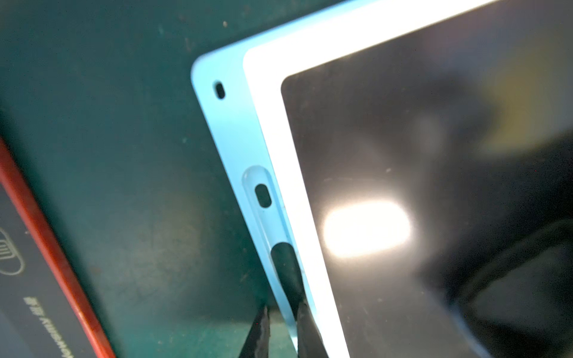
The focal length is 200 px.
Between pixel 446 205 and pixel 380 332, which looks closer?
pixel 446 205

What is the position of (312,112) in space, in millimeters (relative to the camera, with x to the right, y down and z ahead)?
(10, -24, 67)

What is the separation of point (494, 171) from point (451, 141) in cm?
2.3

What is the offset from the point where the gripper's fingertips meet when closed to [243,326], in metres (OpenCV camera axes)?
(-0.019, 0.011, 0.002)

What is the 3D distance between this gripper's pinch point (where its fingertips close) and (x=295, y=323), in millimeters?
10

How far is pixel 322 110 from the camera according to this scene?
0.067m

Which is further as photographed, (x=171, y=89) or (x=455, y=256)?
(x=455, y=256)

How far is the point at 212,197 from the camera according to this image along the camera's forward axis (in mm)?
76

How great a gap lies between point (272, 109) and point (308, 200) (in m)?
0.033

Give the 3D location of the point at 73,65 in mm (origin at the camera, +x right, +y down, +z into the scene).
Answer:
(-63, -35, 60)

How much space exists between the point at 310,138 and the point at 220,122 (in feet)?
0.100

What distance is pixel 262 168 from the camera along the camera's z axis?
0.235ft

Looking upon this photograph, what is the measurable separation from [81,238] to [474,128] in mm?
152

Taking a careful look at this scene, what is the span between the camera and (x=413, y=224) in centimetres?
8.2

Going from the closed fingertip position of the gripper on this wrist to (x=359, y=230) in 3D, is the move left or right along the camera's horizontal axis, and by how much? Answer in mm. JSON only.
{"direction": "right", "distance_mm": 31}

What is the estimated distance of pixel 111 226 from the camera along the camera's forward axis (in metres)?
0.078

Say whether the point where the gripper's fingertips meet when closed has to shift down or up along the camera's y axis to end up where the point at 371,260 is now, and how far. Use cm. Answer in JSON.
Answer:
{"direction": "up", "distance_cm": 2.2}

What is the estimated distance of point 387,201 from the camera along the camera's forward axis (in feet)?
0.255

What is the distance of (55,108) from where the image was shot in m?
0.064

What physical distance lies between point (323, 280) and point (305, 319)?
16 mm

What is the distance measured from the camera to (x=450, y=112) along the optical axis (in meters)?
0.068

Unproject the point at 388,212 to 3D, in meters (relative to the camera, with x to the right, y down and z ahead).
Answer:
(0.041, 0.008, 0.079)

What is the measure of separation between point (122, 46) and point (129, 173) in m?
0.037

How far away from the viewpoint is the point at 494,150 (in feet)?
0.240

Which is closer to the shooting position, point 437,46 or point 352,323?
point 437,46
